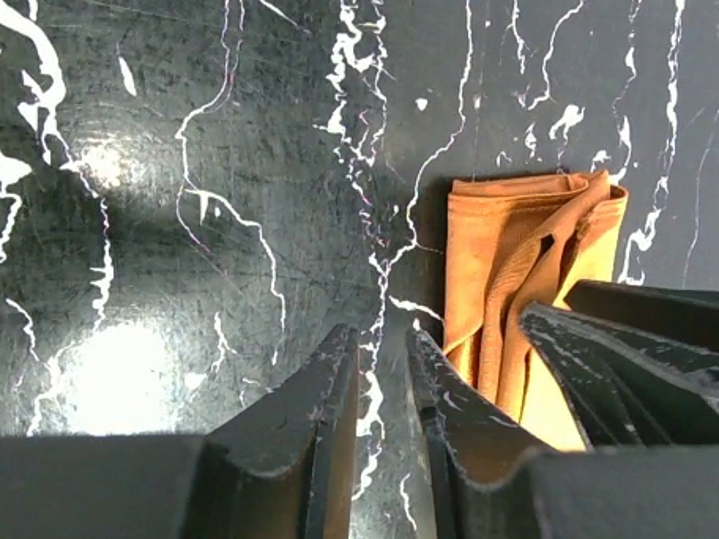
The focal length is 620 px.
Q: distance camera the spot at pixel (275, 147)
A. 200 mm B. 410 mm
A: A.
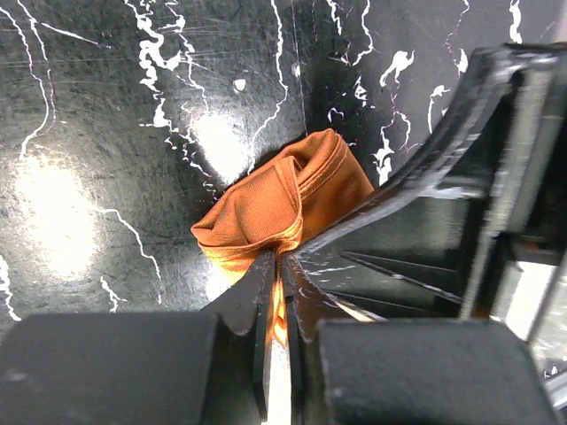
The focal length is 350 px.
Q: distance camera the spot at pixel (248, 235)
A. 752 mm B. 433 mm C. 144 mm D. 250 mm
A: C.
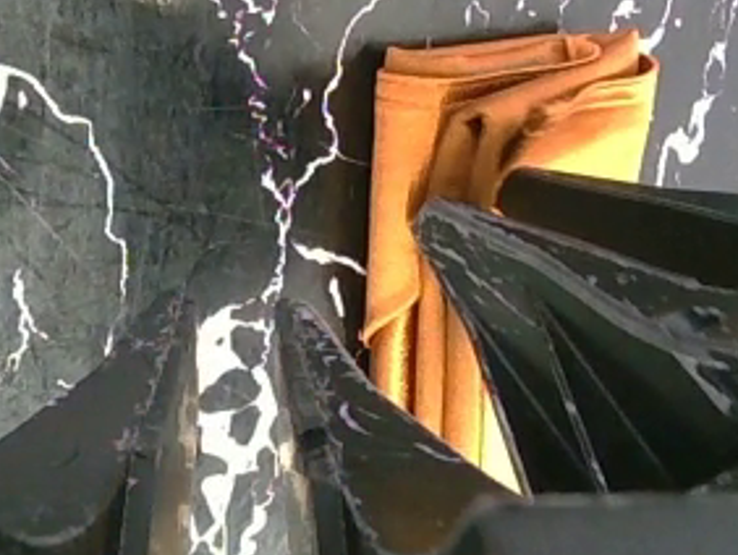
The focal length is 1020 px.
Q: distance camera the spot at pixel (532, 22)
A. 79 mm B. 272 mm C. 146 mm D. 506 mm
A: B.
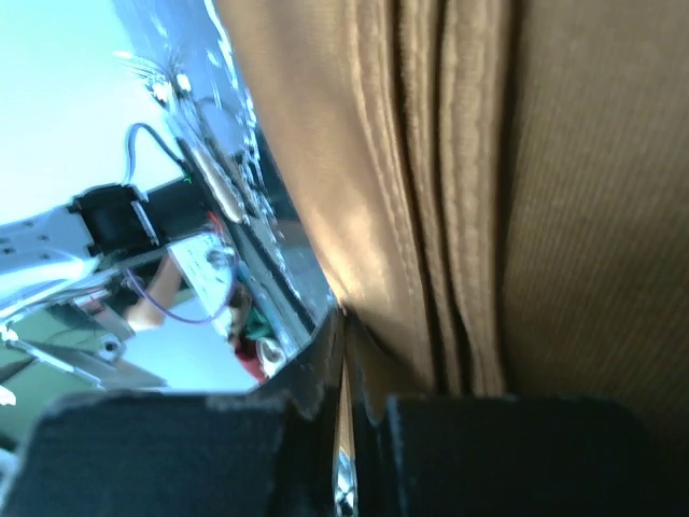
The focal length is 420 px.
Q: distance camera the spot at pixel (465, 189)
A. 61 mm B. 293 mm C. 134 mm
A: A.
